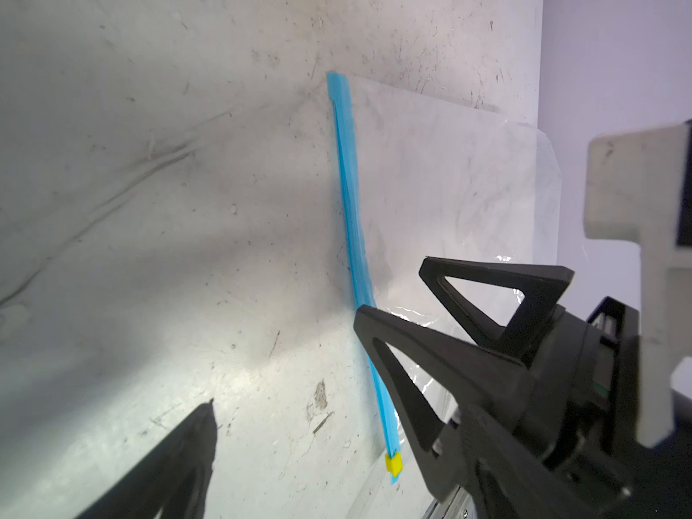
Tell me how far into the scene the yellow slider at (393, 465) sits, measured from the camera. The camera is 0.241m from the yellow slider at (393, 465).
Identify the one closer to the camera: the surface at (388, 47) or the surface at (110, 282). The surface at (110, 282) is nearer.
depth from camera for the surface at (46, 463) 0.092m from the camera.
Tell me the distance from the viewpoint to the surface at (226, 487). I'd say 0.139m.
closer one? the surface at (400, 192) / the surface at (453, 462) The surface at (453, 462) is closer to the camera.
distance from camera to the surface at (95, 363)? It's roughly 0.100m from the lens.
